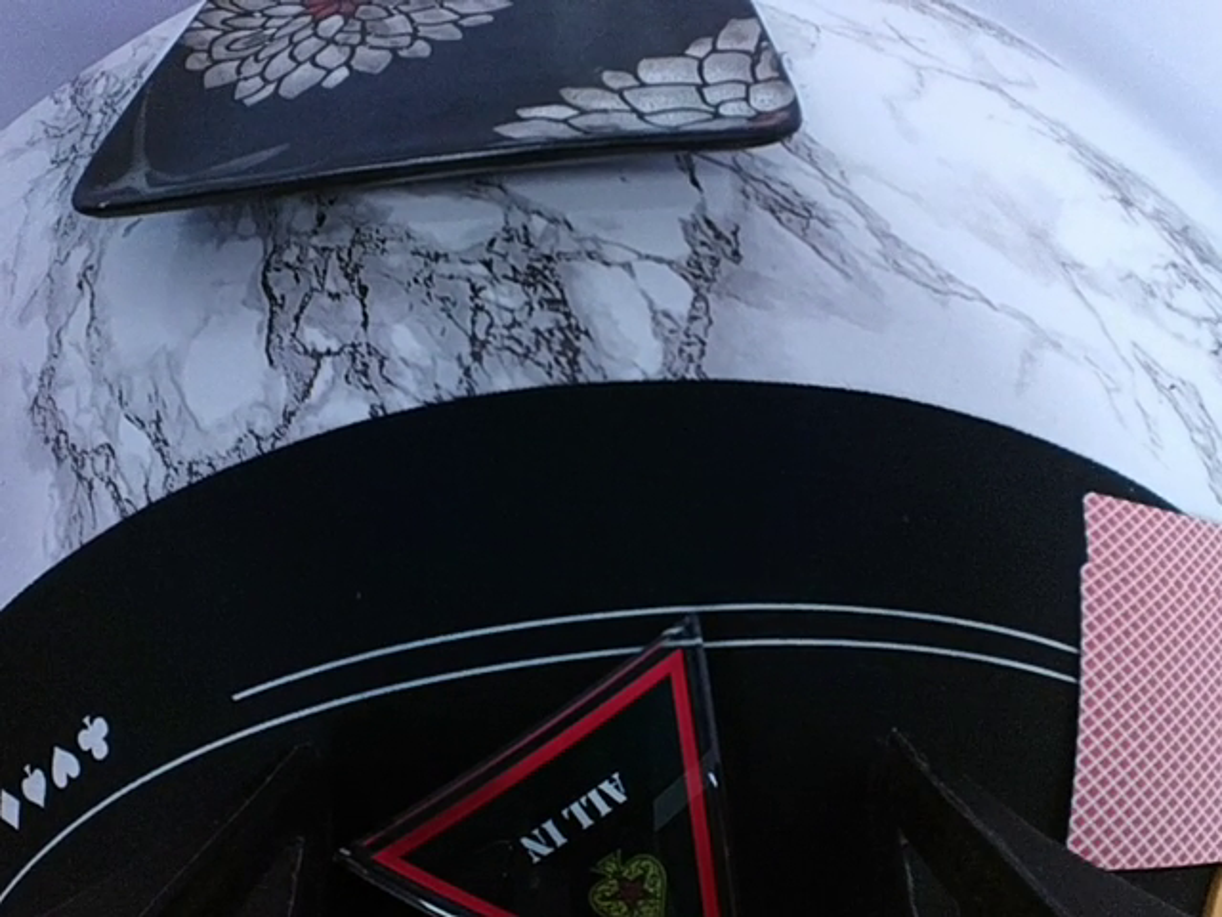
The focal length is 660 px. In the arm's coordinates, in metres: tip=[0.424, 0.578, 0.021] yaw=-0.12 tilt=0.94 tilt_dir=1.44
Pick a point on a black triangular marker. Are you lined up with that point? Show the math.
Black triangular marker: at (592, 820)
Where the gripper would land if lowered vertically: (602, 787)
Gap right in the image: about -0.002 m
Gap up in the image: about -0.005 m
Image right, in the arm's axes = (cos(yaw), sin(yaw)) = (cos(-0.12), sin(-0.12)) = (0.993, -0.120)
Image up, in the arm's axes = (-sin(yaw), cos(yaw)) = (0.120, 0.993)
Move = gap right * image right + gap up * image up = -0.002 * (0.993, -0.120) + (-0.005) * (0.120, 0.993) = (-0.003, -0.005) m
Goal = tip + move = (0.424, 0.578) + (-0.003, -0.005) = (0.421, 0.573) m
Length of the move = sqrt((-0.003)^2 + (-0.005)^2) = 0.006 m
Lined up (within 0.02 m)? 0.006 < 0.02, so yes
